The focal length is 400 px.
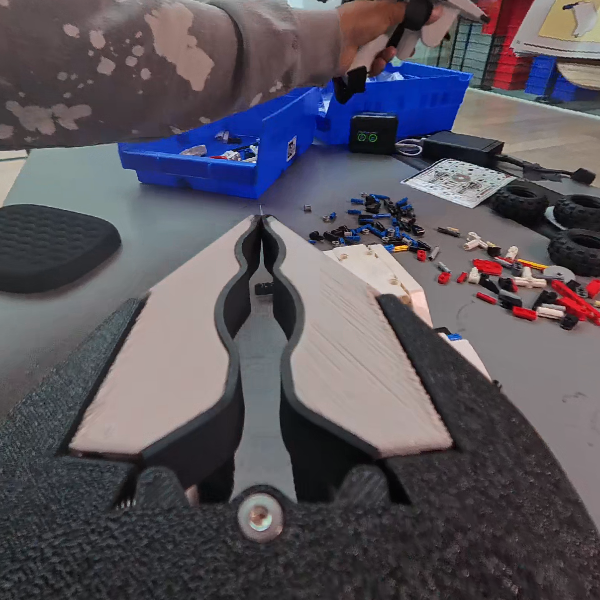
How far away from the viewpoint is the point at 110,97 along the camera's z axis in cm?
31.5

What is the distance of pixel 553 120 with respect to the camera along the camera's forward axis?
358.8cm

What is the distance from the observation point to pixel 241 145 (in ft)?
2.273

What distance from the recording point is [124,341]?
0.082 metres

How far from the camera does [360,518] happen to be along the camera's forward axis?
56mm

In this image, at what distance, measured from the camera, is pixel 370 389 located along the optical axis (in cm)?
7.7

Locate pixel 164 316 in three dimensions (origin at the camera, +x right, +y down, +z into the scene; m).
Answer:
(-0.031, 0.003, 0.088)

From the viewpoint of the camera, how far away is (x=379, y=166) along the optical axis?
0.614 metres

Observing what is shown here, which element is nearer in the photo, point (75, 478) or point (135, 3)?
point (75, 478)

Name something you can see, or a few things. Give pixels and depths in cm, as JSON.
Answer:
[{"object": "speckled sleeve", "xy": [46, 50], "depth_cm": 27.3}]

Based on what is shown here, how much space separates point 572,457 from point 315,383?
0.234m

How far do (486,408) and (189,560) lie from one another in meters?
0.054

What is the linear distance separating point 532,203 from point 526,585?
492 mm

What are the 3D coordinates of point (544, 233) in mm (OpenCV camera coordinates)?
(264, -76, 457)

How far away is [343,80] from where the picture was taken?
0.475 meters

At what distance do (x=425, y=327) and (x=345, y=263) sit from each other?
145 millimetres
